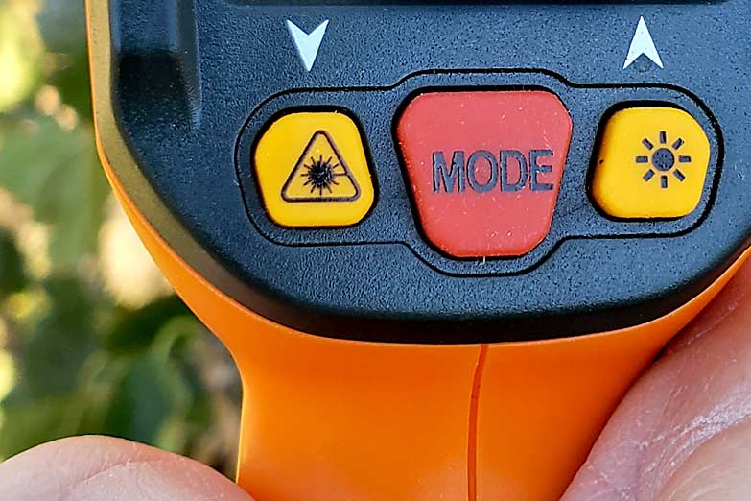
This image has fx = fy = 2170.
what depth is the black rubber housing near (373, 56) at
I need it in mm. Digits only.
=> 170
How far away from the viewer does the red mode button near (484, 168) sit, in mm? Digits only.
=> 169
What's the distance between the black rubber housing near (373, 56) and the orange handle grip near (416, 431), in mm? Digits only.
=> 29
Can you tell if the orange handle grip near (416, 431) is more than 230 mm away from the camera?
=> No
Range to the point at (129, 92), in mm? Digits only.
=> 166
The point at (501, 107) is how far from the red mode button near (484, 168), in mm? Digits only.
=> 5
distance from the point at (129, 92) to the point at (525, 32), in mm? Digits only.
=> 31
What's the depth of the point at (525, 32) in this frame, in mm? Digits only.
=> 172
